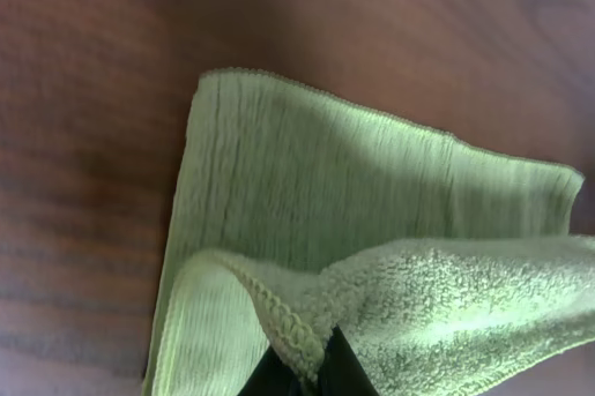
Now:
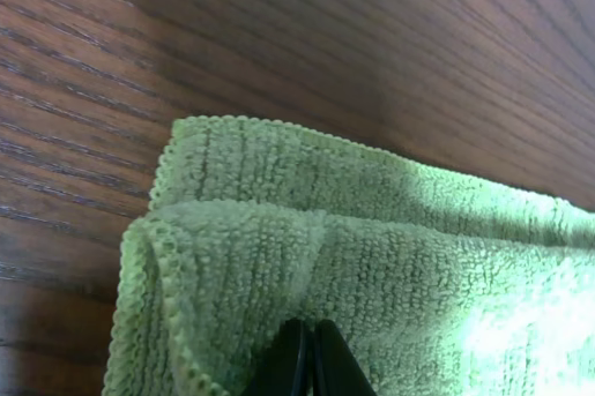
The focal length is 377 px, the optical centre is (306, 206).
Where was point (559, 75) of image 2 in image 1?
[451, 35]
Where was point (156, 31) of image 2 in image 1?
[171, 24]
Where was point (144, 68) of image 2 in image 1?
[167, 48]
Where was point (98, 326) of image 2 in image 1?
[157, 202]
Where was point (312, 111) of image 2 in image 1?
[271, 70]
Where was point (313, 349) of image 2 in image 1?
on the gripper
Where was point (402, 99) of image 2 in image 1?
[332, 59]
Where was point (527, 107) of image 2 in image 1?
[425, 60]
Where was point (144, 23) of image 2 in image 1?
[164, 19]
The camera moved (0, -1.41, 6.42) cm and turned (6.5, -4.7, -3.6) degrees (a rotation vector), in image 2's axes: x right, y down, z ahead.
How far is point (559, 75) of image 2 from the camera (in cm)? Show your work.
Match in image 1: (451, 35)
Lens distortion: small
Without the rotation = (451, 35) rotated by (-6.5, 4.7, 3.6) degrees = (490, 89)
Shift in x = 490 - 559 = -69 px
Pixels from centre = 490 - 306 = 184 px
Depth = (focal length · move right - pixels from centre · move ahead) / shift = (377 · 0 - 184 · 6.42) / (-69) = (0 - 1181.28) / (-69) = -1181.28 / (-69) = 17.1 cm
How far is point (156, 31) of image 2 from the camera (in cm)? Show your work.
Match in image 1: (171, 24)
Lens distortion: small
Without the rotation = (171, 24) rotated by (-6.5, 4.7, 3.6) degrees = (220, 71)
Shift in x = 220 - 156 = 64 px
Pixels from centre = 220 - 306 = -86 px
Depth = (focal length · move right - pixels from centre · move ahead) / shift = (377 · 0 - (-86) · 6.42) / 64 = (0 - (-552.12)) / 64 = 552.12 / 64 = 8.6 cm
